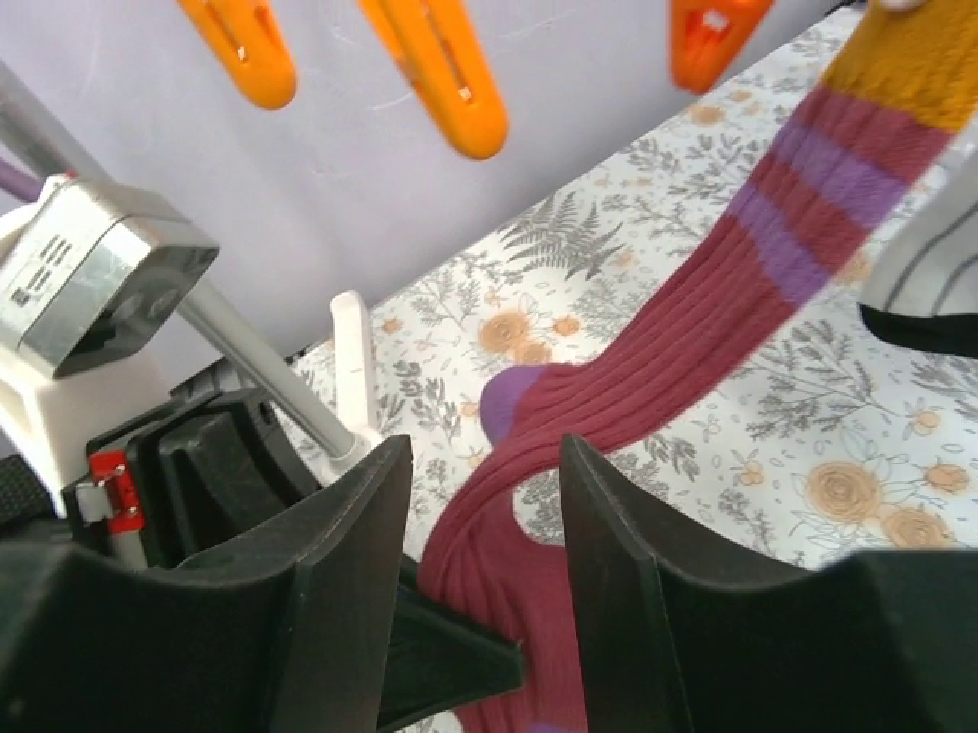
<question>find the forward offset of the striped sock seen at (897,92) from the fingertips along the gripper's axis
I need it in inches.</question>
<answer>Projected onto the approach axis, the distance from the fingertips to the striped sock seen at (897,92) comes to 1.3in.</answer>
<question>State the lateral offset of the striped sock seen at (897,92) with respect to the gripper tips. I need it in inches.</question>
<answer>The arm's lateral step to align the jaws with the striped sock seen at (897,92) is 3.1in to the right.</answer>
